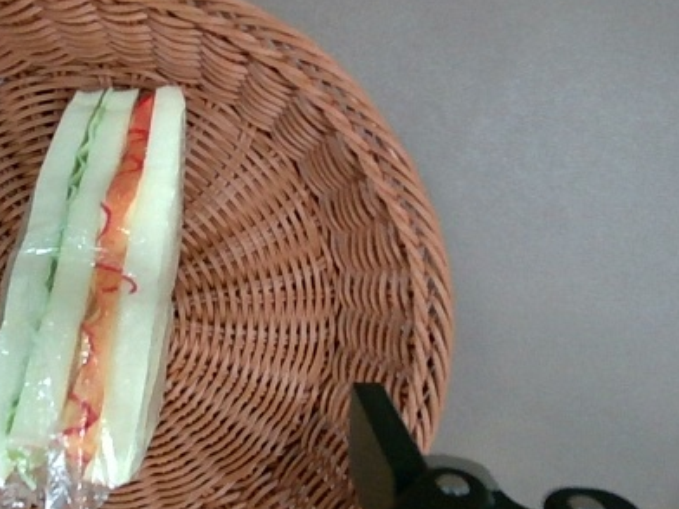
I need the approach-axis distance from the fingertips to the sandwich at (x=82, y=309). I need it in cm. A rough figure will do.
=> 5 centimetres
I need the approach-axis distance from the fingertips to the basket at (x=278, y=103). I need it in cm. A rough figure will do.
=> 11 centimetres
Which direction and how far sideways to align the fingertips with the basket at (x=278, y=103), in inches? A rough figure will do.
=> right by 1 inch
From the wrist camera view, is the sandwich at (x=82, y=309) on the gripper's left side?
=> yep
